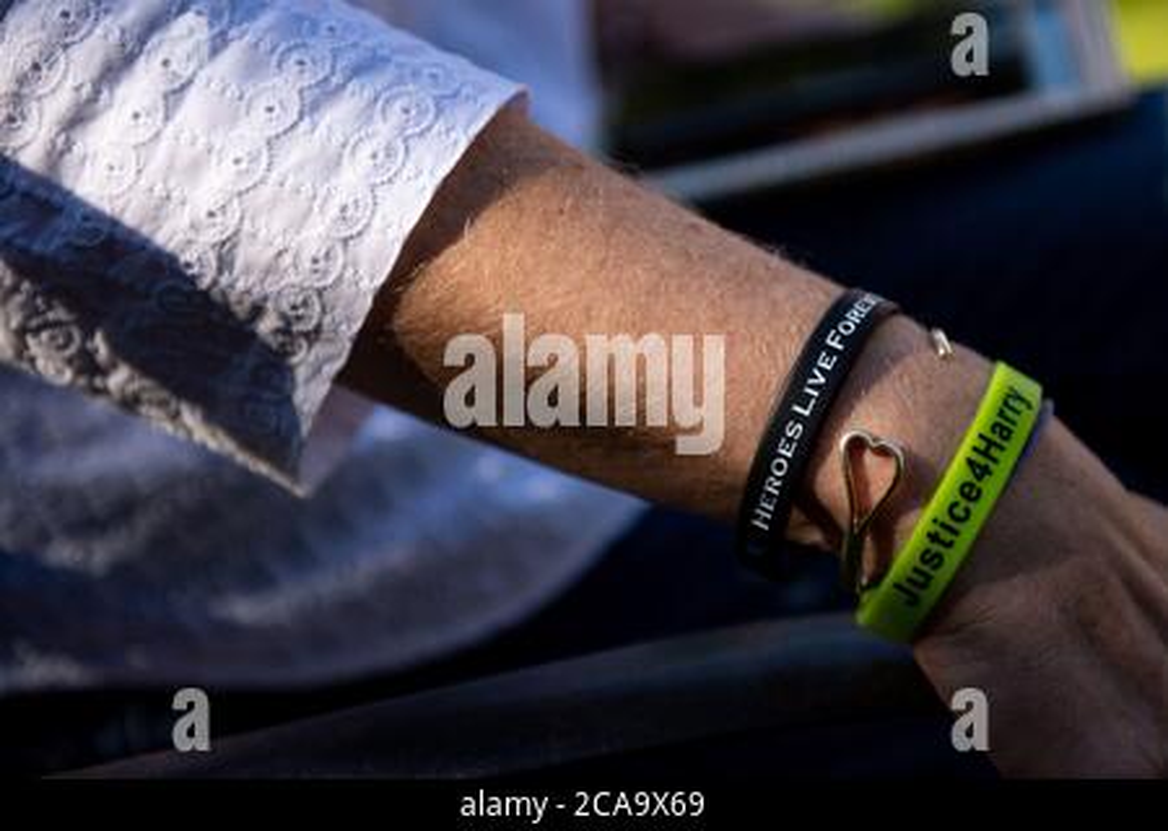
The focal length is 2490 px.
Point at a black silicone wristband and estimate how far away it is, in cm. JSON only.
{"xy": [800, 427], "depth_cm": 50.0}
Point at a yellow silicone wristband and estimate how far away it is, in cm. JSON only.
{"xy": [956, 510], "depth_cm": 49.7}
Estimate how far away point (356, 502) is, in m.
0.674
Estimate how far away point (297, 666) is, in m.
0.666
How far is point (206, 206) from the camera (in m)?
0.501
